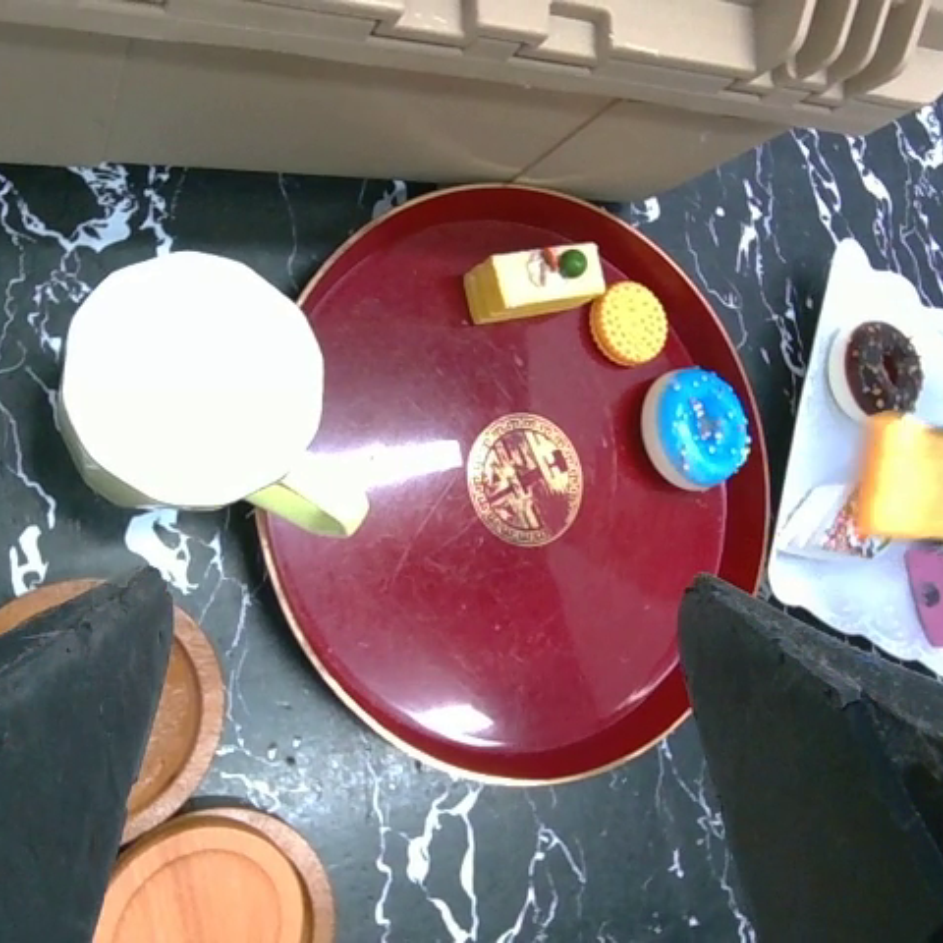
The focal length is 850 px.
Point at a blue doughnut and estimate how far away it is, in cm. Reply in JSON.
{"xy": [696, 427], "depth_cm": 46.6}
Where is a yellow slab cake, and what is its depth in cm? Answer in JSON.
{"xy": [545, 279], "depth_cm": 42.3}
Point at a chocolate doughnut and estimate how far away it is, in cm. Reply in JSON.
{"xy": [875, 372], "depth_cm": 53.6}
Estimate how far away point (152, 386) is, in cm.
26.3
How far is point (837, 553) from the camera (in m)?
0.498
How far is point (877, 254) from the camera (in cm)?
59.8
